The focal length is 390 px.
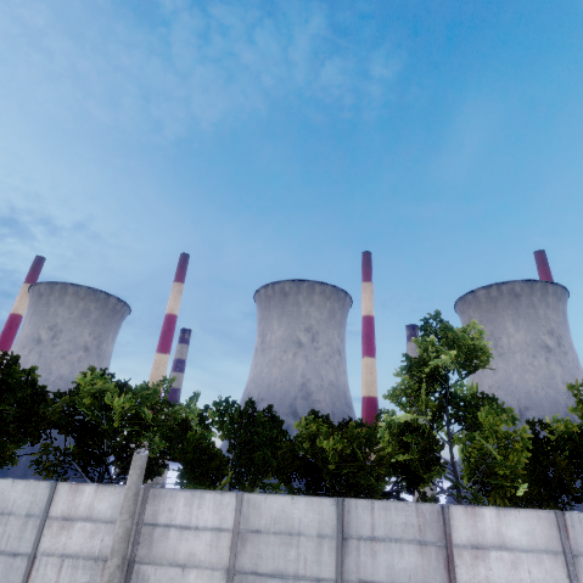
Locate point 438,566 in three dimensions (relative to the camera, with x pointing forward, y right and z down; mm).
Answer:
(10176, 3879, 7218)

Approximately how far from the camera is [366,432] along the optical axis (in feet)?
49.0

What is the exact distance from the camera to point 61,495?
1246cm

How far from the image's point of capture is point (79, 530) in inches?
470

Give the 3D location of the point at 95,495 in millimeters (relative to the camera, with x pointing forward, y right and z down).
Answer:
(12284, -5845, 6216)

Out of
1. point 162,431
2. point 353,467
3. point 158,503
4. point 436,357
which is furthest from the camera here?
point 162,431

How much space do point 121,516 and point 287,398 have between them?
222ft

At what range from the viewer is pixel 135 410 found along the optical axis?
1882cm

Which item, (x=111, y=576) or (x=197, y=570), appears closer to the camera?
(x=111, y=576)

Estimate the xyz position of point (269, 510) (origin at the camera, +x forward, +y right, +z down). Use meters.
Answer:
(11.29, -0.57, 6.27)

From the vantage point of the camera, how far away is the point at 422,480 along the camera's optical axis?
510 inches

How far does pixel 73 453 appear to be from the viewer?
60.9 ft

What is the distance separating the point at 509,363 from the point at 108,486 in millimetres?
81890

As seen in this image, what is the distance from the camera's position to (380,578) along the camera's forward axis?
1027 centimetres

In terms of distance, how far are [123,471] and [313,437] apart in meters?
10.1

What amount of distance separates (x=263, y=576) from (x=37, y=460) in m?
12.5

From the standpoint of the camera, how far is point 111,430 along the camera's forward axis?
17.3m

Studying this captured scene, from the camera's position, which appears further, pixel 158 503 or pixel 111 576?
pixel 158 503

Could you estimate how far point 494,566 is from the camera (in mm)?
9940

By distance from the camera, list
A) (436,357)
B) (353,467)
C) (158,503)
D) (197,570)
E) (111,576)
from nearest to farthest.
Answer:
1. (111,576)
2. (197,570)
3. (158,503)
4. (353,467)
5. (436,357)

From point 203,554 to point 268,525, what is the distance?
1.91 m

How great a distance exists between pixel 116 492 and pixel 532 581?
38.2ft
